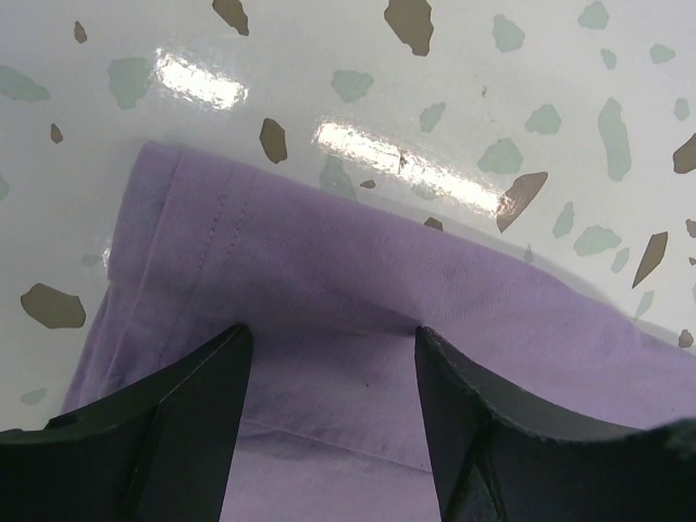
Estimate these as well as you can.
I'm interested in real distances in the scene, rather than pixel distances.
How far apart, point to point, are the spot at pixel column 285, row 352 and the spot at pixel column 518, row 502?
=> roughly 0.108 metres
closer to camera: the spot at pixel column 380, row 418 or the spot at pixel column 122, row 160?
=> The spot at pixel column 122, row 160 is closer to the camera.
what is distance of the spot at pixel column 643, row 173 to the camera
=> 0.170 metres from the camera.
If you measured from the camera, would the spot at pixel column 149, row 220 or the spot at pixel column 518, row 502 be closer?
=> Should be the spot at pixel column 518, row 502.
